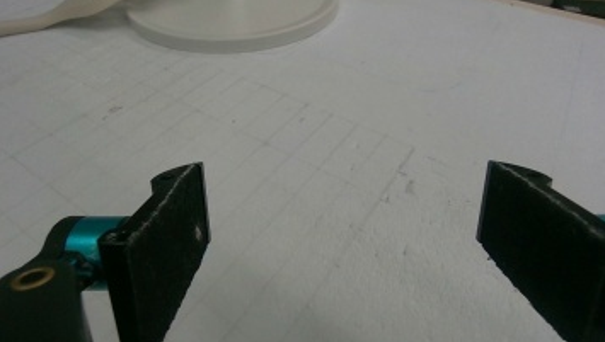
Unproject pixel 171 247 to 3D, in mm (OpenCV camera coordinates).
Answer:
(-28, 16, 79)

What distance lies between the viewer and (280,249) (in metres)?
0.176

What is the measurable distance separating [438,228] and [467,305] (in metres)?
0.039

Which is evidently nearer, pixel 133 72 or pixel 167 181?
pixel 167 181

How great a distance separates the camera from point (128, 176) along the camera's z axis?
0.683ft

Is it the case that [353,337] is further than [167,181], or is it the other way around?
[353,337]

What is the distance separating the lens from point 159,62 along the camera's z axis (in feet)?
0.963

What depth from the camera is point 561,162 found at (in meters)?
0.216

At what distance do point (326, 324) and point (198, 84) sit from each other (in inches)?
7.68

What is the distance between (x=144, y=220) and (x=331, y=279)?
0.363 feet

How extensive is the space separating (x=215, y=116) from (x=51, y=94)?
0.124 m

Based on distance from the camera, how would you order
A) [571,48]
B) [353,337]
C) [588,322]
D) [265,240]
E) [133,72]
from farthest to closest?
[571,48]
[133,72]
[265,240]
[353,337]
[588,322]

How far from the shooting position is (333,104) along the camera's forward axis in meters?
0.255

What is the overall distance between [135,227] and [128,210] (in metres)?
0.137

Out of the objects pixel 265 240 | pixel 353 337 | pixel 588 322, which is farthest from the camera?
pixel 265 240

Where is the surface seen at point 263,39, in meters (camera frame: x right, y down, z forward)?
(-0.032, -0.107, 0.300)

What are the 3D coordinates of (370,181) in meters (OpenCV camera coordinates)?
(0.038, 0.006, 0.206)

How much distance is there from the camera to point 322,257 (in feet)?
0.566

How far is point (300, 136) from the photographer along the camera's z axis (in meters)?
0.232

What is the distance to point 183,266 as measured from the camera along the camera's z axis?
3.34 inches

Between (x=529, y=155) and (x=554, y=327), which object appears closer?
(x=554, y=327)

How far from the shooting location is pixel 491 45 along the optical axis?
31.3 cm

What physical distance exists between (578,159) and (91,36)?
15.04 inches
